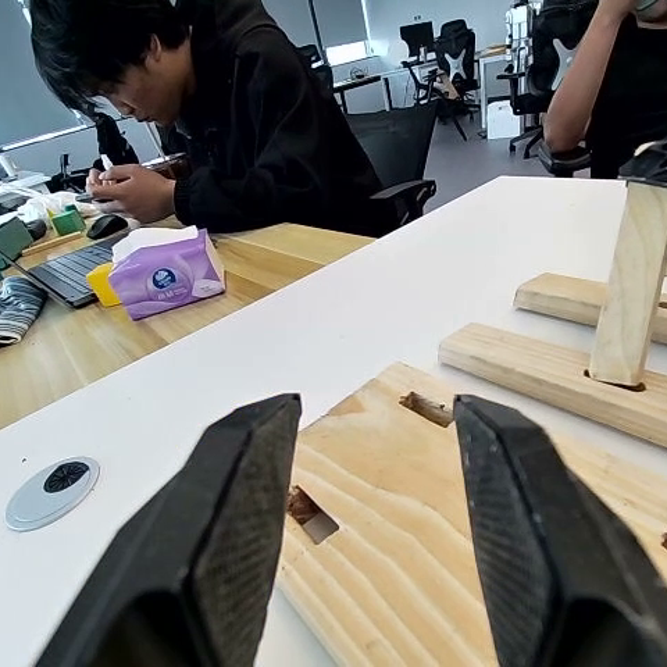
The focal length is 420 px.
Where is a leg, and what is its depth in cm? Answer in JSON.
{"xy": [651, 207], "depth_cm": 21.2}
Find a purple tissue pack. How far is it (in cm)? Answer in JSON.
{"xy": [166, 270], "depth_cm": 51.2}
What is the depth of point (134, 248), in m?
0.534
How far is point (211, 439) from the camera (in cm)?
7.2
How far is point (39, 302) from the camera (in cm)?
64.3
